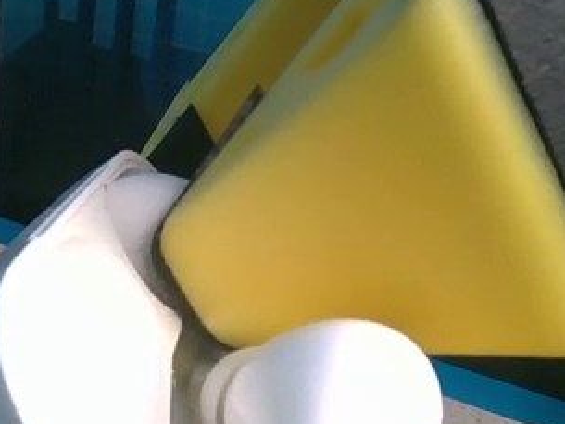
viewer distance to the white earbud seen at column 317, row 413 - 6.1 cm.
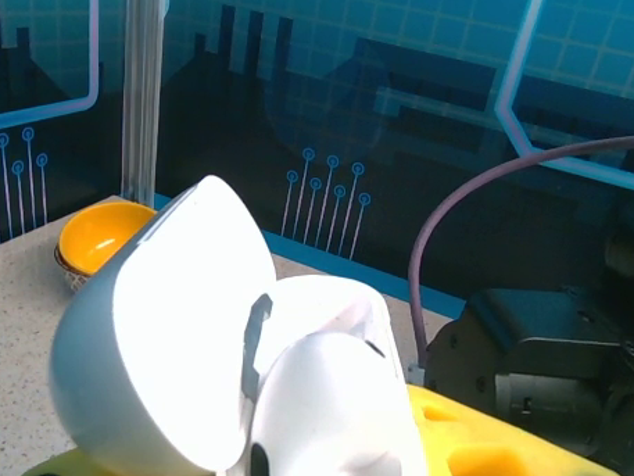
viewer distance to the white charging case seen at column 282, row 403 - 7.1 cm.
